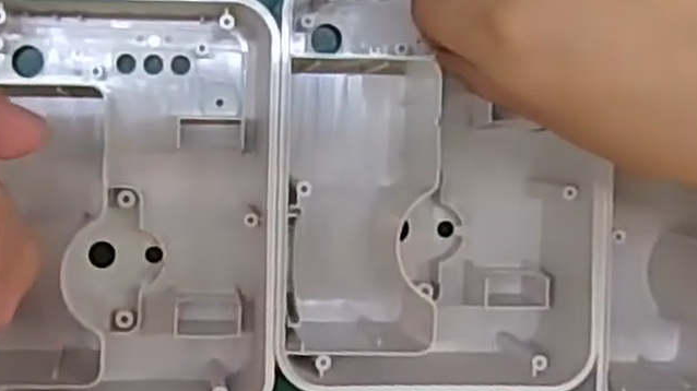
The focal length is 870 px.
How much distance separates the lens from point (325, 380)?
27.5 centimetres

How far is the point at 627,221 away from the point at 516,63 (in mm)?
122

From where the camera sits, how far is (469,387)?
28.9cm

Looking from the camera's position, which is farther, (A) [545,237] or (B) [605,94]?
(A) [545,237]

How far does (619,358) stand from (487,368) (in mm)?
62

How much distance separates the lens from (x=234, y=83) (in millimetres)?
287

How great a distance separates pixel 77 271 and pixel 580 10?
0.17 metres

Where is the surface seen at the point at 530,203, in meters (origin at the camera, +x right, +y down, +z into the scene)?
(0.062, 0.002, 0.313)

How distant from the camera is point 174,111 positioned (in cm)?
28.6

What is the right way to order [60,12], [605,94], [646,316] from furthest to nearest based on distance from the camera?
[646,316] → [60,12] → [605,94]

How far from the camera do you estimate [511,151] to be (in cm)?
31.1

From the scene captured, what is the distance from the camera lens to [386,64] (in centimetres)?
29.8

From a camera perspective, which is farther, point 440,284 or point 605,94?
point 440,284

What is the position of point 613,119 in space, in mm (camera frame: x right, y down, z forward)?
(63, -19, 221)

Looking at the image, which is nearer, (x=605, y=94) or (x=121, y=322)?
(x=605, y=94)

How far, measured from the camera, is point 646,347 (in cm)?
32.5

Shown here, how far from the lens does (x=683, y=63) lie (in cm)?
21.2

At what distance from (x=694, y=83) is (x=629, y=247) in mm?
121

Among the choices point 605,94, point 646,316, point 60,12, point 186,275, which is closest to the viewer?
point 605,94

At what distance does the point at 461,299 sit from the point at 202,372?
0.297 feet

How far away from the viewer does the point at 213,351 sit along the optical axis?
298 mm

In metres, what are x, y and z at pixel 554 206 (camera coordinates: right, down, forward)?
(0.068, 0.003, 0.307)

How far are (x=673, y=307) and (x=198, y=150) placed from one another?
6.76 inches
